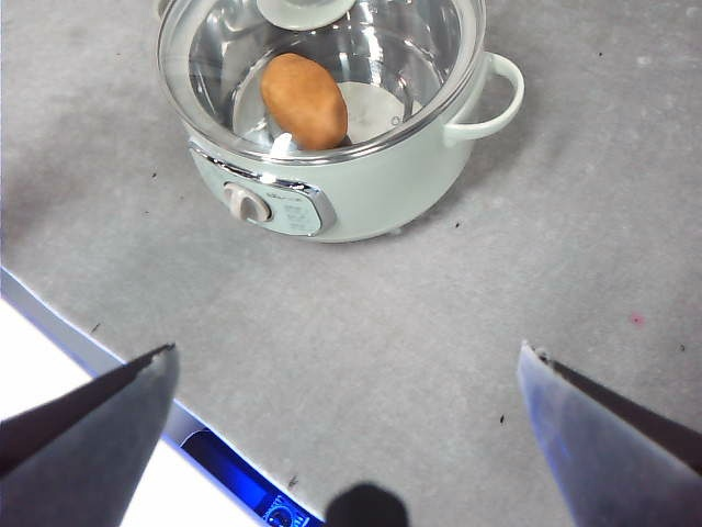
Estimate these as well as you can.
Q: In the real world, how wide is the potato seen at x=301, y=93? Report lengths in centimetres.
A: 6 cm
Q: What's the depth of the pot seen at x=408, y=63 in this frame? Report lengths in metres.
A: 0.46 m
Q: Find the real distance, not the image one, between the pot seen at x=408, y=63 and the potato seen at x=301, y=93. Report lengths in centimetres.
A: 13 cm
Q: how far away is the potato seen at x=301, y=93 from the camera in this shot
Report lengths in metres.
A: 0.37 m
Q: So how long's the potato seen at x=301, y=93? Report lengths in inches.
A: 3 in
